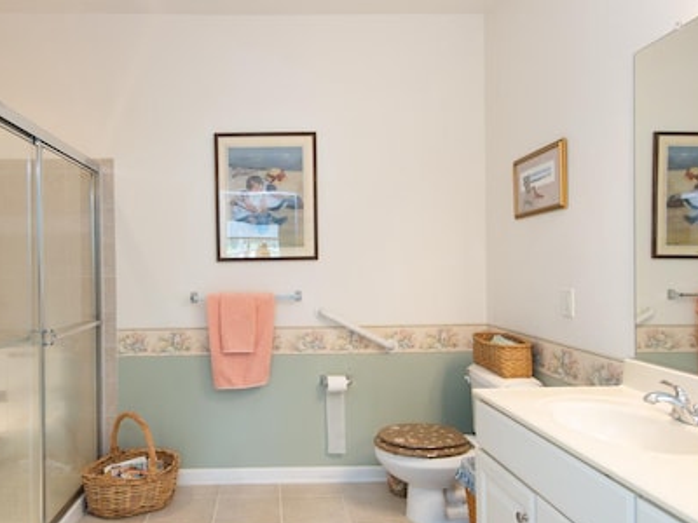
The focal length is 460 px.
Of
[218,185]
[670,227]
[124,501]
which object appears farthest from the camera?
[218,185]

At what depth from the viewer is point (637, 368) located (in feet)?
5.53

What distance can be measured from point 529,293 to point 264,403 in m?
1.46

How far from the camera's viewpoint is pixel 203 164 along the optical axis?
8.09 ft

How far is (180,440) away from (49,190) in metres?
1.47

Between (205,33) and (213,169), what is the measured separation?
749 mm

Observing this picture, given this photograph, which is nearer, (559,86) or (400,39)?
(559,86)

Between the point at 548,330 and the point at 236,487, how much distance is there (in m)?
1.75

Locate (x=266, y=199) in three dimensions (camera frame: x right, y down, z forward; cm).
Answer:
(-47, -34, 251)

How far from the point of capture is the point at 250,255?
2.49m

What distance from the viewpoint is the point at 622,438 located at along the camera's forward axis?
1472 mm

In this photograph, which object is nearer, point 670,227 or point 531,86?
point 670,227

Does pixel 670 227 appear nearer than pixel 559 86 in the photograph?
Yes

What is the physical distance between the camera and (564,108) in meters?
2.07

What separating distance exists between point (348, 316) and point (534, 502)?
4.71ft

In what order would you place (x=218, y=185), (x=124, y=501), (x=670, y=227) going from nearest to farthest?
1. (x=670, y=227)
2. (x=124, y=501)
3. (x=218, y=185)

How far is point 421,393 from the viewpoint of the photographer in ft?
8.71

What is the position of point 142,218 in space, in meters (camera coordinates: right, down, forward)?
(-1.14, -0.23, 2.41)

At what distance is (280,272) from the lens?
2.54 meters

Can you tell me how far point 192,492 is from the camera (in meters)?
2.34

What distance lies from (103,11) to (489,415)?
8.75 feet

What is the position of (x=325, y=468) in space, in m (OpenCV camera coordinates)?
(-0.15, 1.14, 2.55)

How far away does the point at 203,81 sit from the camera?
8.14 ft
